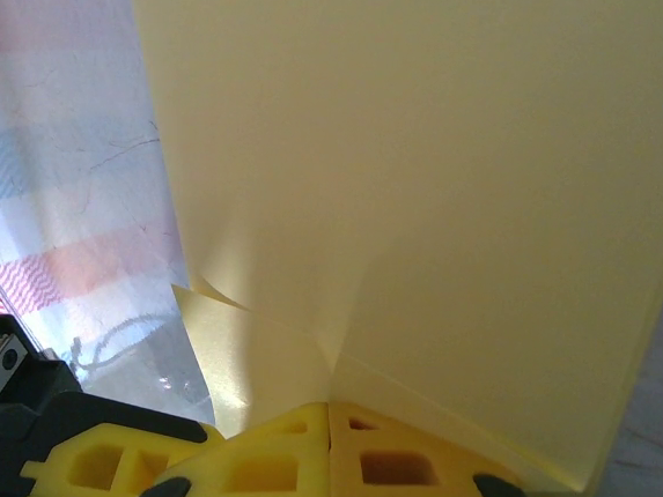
Q1. For this image, determine the depth of the spot at pixel [545, 109].
A1. The spot at pixel [545, 109] sits about 1.8 in away.

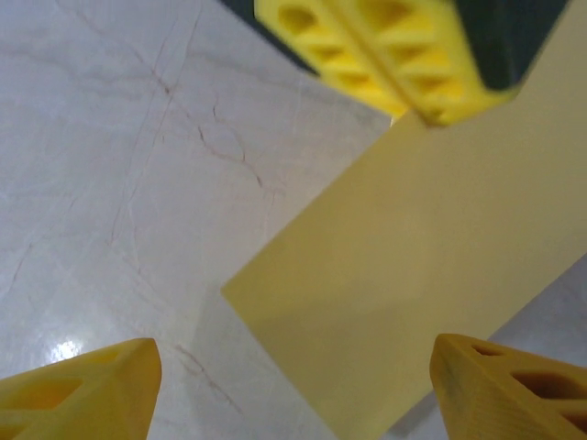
Q2. For this image, determine the depth of the spot at pixel [102, 397].
A2. The spot at pixel [102, 397] sits about 2.7 in away.

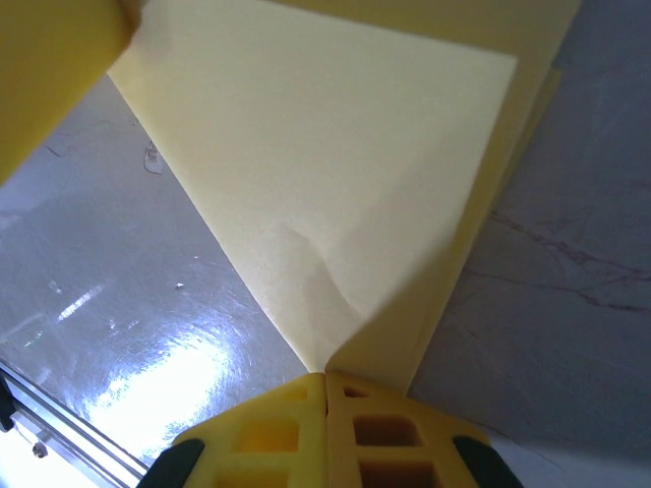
Q3. For this image, determine the depth of the spot at pixel [329, 41].
A3. The spot at pixel [329, 41] sits about 2.2 in away.

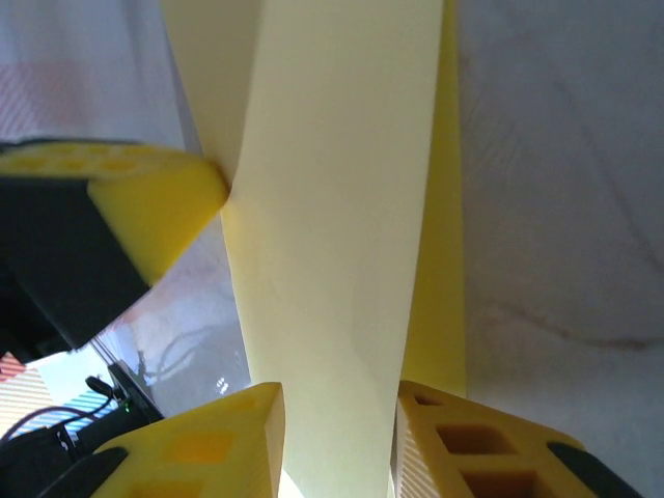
Q4. For this image, determine the depth of the spot at pixel [223, 118].
A4. The spot at pixel [223, 118] sits about 4.9 in away.

